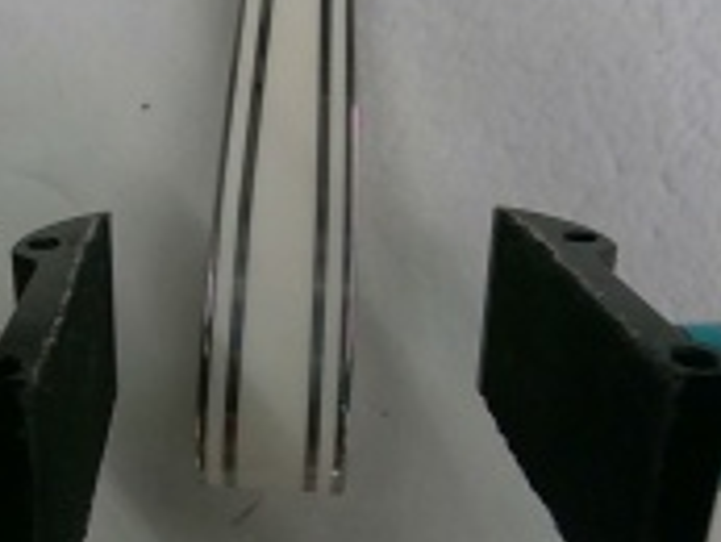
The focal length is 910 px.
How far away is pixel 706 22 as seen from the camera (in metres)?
0.129

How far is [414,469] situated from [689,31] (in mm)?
69

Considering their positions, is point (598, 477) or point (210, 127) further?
point (210, 127)

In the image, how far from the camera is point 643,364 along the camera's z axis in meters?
0.074

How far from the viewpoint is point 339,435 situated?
11.2 cm

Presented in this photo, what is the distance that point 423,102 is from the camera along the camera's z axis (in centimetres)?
12.5

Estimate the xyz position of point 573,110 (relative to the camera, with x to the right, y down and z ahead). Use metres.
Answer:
(0.027, -0.021, 0.126)

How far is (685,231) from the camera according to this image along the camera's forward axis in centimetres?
12.6

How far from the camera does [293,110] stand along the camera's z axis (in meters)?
0.114

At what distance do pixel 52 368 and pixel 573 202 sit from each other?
77mm

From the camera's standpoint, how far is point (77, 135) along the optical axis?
120 mm

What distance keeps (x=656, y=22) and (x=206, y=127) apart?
0.202 ft

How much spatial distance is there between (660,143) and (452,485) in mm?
52

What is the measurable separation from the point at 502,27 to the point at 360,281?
0.040 meters

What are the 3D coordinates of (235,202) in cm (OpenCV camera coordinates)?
(-1.6, -0.9, 11.2)

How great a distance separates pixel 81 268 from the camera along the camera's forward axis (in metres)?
0.082

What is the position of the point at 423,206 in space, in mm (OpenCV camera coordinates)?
(8, -9, 123)

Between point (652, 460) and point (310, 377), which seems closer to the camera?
point (652, 460)

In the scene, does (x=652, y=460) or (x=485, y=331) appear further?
(x=485, y=331)

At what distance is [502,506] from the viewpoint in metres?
0.120

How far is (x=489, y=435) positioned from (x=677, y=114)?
49 mm
